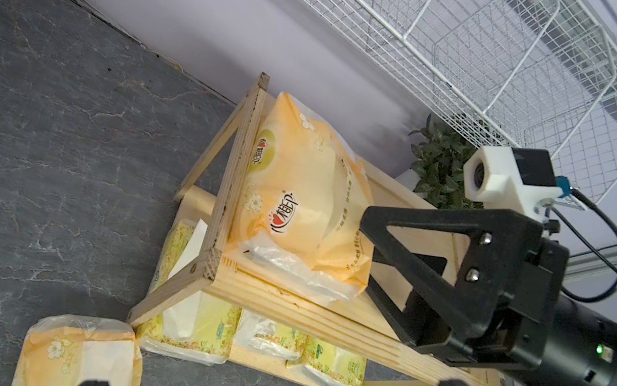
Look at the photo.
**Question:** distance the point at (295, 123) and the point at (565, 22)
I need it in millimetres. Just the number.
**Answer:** 377

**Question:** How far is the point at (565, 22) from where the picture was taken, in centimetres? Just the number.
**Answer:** 43.9

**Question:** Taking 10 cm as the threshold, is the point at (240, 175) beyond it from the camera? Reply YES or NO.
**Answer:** YES

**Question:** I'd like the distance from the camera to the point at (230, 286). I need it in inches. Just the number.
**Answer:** 8.7

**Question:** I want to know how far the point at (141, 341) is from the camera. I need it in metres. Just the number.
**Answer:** 0.317

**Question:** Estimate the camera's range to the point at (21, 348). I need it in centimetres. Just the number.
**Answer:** 28.9

